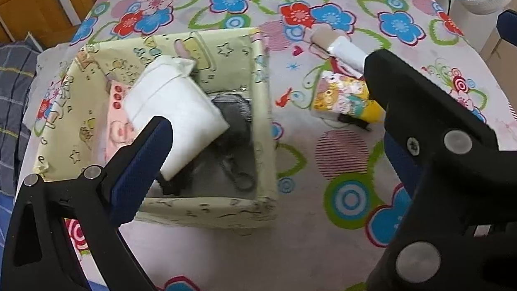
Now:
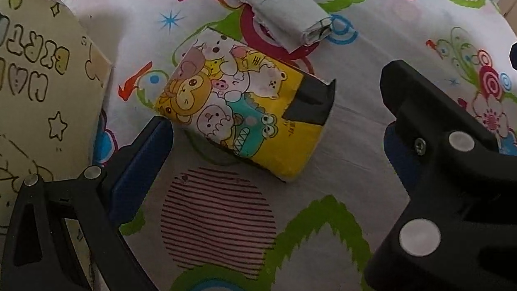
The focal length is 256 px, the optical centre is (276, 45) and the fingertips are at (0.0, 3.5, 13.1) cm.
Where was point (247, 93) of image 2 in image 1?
[352, 93]
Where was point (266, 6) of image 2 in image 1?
[346, 57]
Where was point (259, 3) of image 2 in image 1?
[341, 55]
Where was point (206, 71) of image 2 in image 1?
[331, 87]
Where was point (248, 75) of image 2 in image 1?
[350, 86]
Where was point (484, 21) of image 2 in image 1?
[457, 52]
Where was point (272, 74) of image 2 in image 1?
[358, 85]
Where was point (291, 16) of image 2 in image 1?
[358, 61]
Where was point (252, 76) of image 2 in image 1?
[351, 86]
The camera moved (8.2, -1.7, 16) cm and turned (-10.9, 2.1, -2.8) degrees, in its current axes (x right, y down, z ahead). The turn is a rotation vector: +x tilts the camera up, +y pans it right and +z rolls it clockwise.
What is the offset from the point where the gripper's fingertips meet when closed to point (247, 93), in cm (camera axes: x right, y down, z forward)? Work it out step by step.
In image 1: (352, 93)
Lens distortion: small
Corrected for the turn = (352, 93) rotated by (10.9, -2.1, 2.8) degrees = (339, 47)
Parallax in x = 339 − 247 = 92 px
Pixels from centre = 339 − 276 = 63 px
Depth = (focal length × move right − pixels from centre × move ahead) ÷ parallax = (256 × 8.2 − 63 × 16) ÷ 92 = (2099.2 − 1008) ÷ 92 = 1091.2 ÷ 92 = 11.9 cm
Right of the camera = (x − centre x) × depth ÷ focal length = (247 − 276) × 11.9 ÷ 256 = -1.3 cm
Down from the camera = (y − centre y) × depth ÷ focal length = (93 − 45) × 11.9 ÷ 256 = 2.2 cm
From the fingertips = (right, down, depth) − fingertips = (-1.3, 2.2, 11.9) − (0.0, 3.5, 13.1) = (-1.3, -1.3, -1.2) cm
Is that point where the fingertips would close? maybe
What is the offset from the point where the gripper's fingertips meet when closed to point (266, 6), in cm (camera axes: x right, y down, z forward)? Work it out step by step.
In image 1: (346, 57)
Lens distortion: small
Corrected for the turn = (346, 57) rotated by (10.9, -2.1, 2.8) degrees = (337, 11)
Parallax in x = 337 − 266 = 71 px
Pixels from centre = 337 − 276 = 61 px
Depth = (focal length × move right − pixels from centre × move ahead) ÷ parallax = (256 × 8.2 − 61 × 16) ÷ 71 = (2099.2 − 976) ÷ 71 = 1123.2 ÷ 71 = 15.8 cm
Right of the camera = (x − centre x) × depth ÷ focal length = (266 − 276) × 15.8 ÷ 256 = -0.6 cm
Down from the camera = (y − centre y) × depth ÷ focal length = (6 − 45) × 15.8 ÷ 256 = -2.4 cm
From the fingertips = (right, down, depth) − fingertips = (-0.6, -2.4, 15.8) − (0.0, 3.5, 13.1) = (-0.6, -5.9, 2.7) cm
Is that point where the fingertips would close? no
